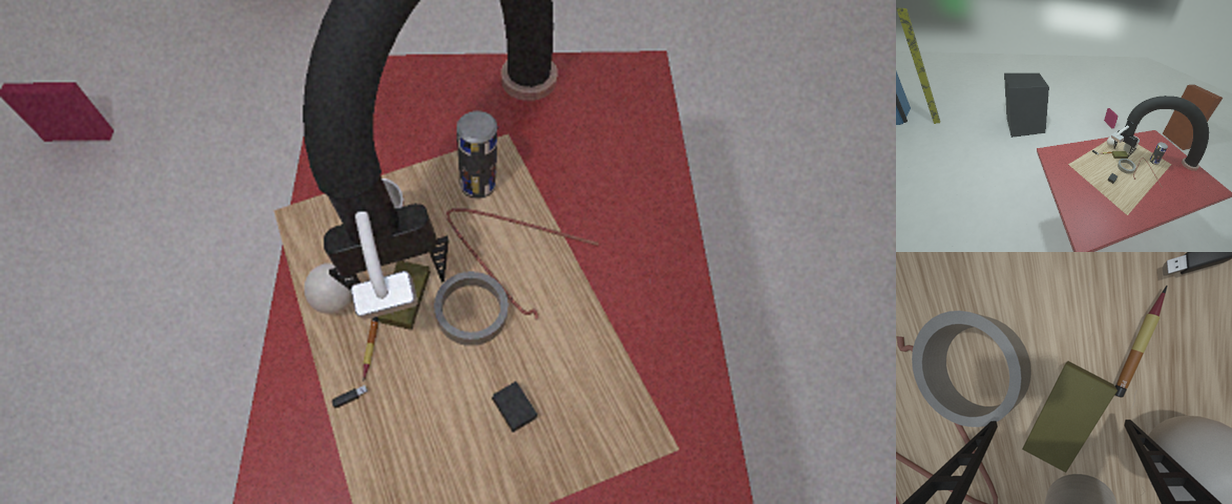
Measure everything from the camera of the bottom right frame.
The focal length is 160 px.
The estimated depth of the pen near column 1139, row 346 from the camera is 0.123 m.
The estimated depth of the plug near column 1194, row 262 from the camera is 0.106 m.
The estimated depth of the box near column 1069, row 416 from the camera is 0.131 m.
